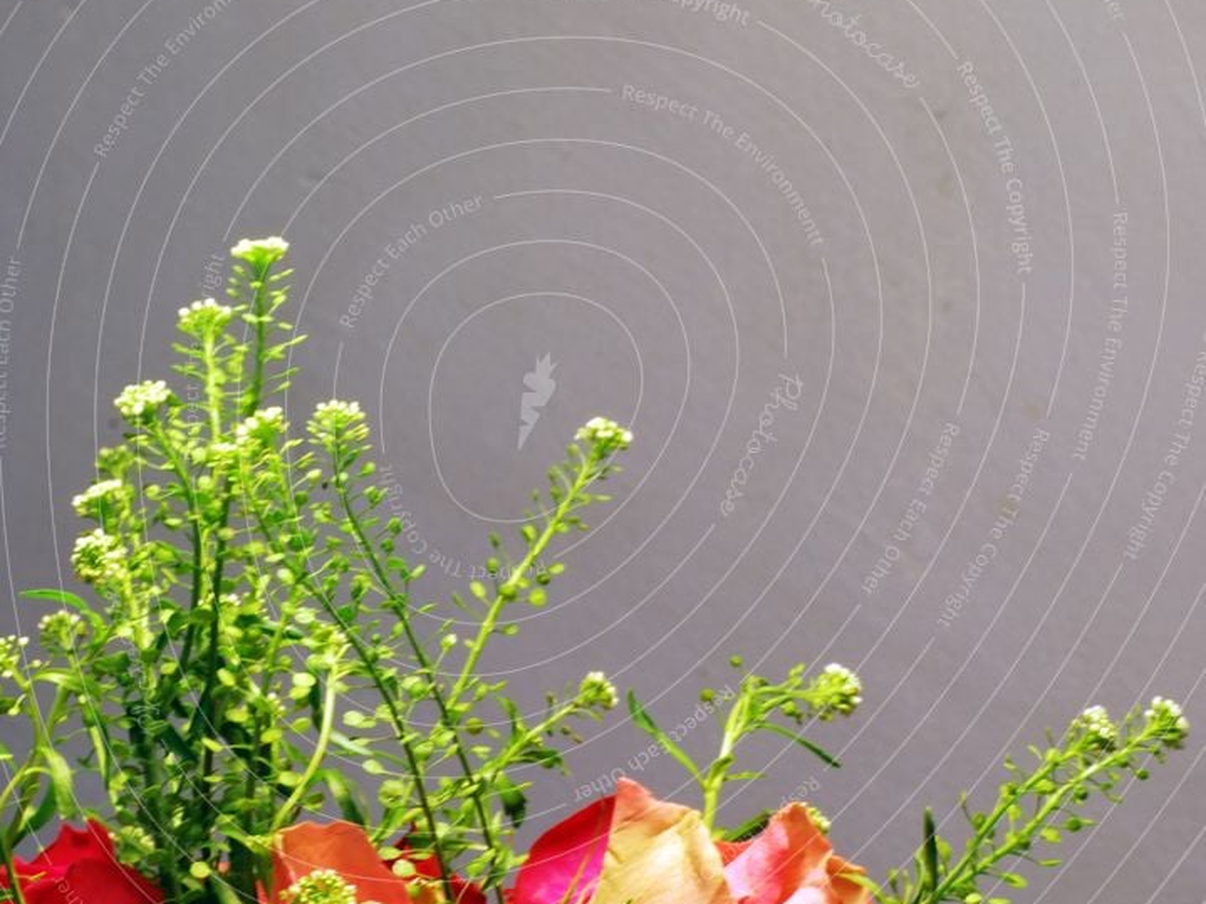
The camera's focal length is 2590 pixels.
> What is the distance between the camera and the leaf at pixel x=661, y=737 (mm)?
401
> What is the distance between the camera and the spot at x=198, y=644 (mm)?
391
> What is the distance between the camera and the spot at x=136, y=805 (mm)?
397
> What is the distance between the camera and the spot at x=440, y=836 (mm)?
397
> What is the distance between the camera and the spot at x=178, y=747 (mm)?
392
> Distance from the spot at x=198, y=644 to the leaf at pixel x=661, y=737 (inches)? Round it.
3
